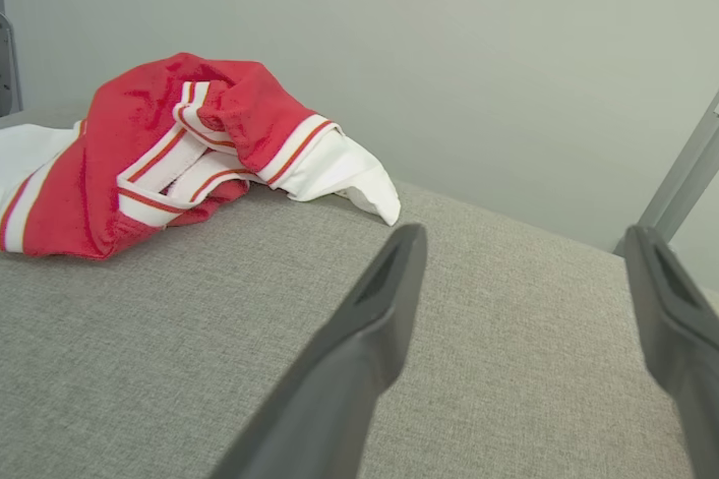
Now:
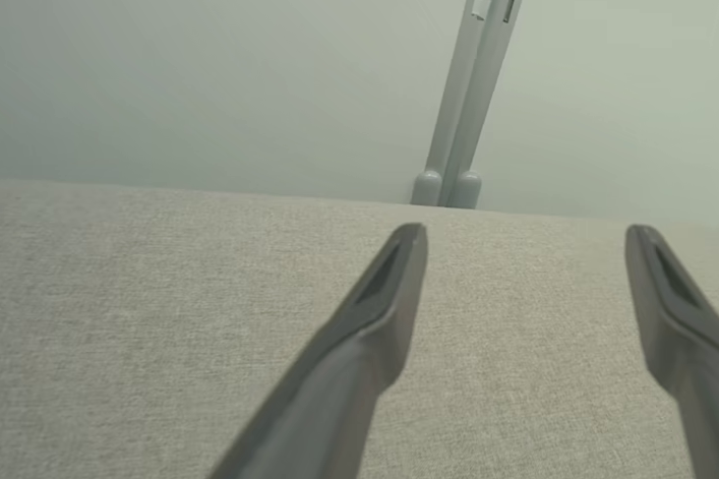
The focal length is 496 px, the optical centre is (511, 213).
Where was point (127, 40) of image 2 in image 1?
[446, 87]
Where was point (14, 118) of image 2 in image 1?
[353, 125]
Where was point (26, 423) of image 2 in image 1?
[440, 346]
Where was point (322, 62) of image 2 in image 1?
[578, 129]
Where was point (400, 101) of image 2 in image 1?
[629, 172]
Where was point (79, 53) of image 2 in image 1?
[412, 90]
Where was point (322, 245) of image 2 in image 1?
[591, 281]
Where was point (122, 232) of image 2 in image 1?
[470, 235]
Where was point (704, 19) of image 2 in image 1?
out of view
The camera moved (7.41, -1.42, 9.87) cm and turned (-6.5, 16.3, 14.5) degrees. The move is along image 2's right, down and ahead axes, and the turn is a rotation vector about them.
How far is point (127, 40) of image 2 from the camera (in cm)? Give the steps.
Same point in image 1: (446, 87)
Lens distortion: too large to triangulate
Depth ≈ 47.3 cm
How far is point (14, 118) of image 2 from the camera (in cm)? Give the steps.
Same point in image 1: (353, 125)
Lens distortion: too large to triangulate
Depth ≈ 46.9 cm
